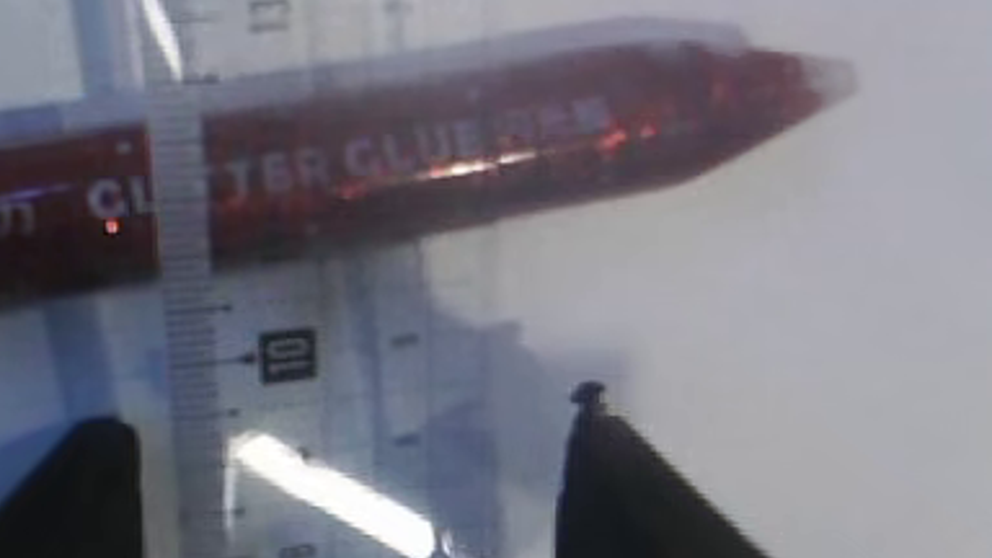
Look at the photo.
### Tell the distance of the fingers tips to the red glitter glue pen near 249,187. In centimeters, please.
3.5

